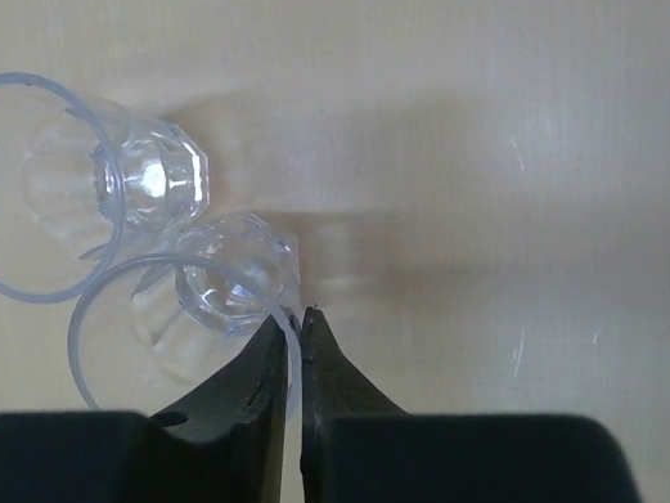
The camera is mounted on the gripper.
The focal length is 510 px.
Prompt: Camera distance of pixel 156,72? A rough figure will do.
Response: 20 cm

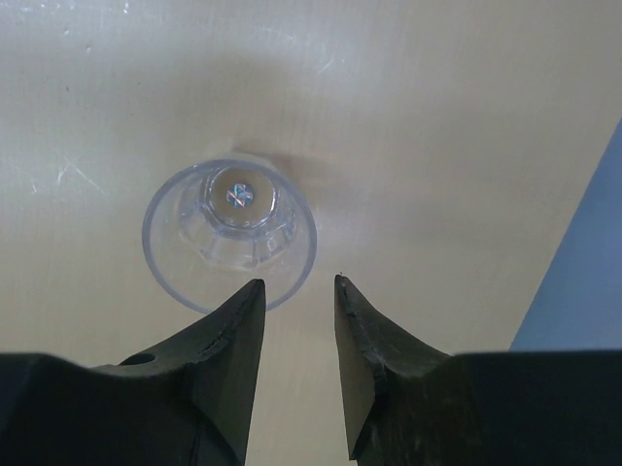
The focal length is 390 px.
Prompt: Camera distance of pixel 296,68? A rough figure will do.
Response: 19 cm

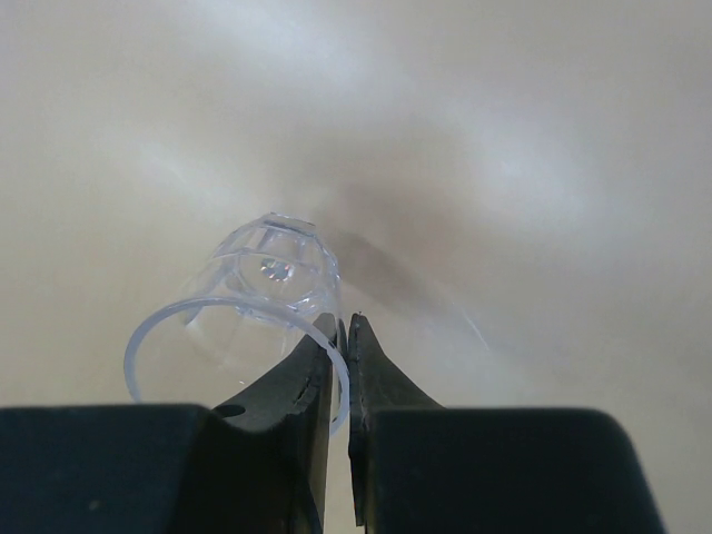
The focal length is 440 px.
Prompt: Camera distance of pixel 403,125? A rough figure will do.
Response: 21 cm

